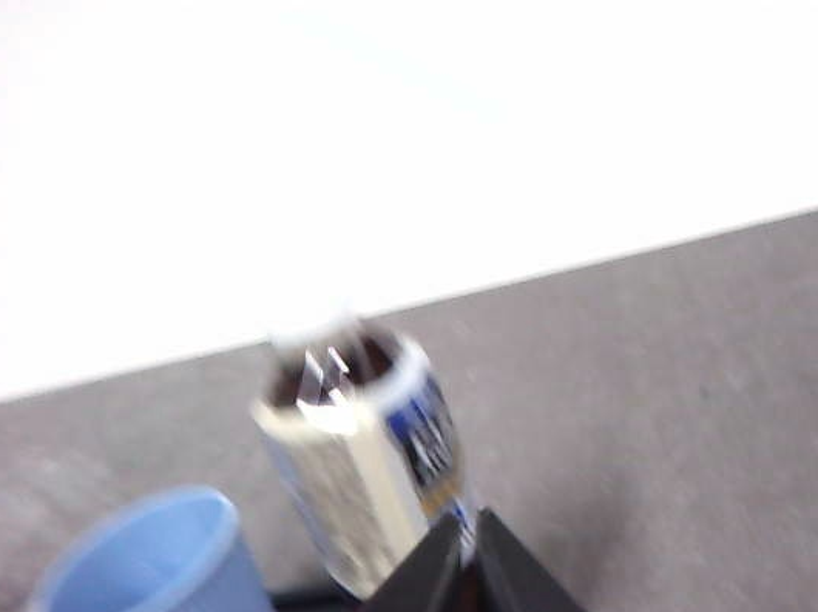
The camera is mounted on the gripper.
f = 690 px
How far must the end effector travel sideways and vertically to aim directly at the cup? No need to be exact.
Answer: left: 11 cm, down: 10 cm
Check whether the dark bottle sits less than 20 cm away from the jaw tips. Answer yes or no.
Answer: yes
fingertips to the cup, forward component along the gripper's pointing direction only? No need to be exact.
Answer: roughly 10 cm
